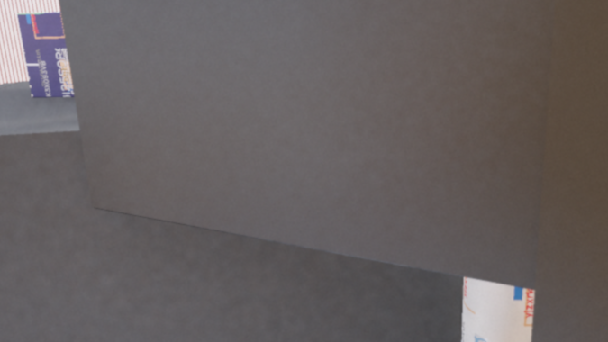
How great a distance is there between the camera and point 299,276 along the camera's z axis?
415 mm

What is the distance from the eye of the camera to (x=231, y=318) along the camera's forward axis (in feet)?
1.377

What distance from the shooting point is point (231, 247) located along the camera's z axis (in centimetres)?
40.5

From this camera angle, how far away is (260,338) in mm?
426

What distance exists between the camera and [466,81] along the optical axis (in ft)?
0.750

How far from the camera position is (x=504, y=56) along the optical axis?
21.9 cm

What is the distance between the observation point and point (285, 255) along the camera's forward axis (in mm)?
410

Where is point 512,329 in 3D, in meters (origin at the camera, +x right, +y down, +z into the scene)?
(0.129, 0.098, 0.360)

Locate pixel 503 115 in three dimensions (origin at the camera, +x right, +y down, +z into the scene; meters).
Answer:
(0.076, -0.021, 0.225)

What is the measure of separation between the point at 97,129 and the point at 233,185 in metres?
0.096

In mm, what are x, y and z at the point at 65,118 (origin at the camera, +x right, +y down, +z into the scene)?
(-164, -36, 420)

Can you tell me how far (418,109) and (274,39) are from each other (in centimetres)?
7.4

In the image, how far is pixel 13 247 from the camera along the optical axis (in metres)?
0.393

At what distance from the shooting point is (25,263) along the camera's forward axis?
39.6 centimetres

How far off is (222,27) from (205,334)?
0.760 feet
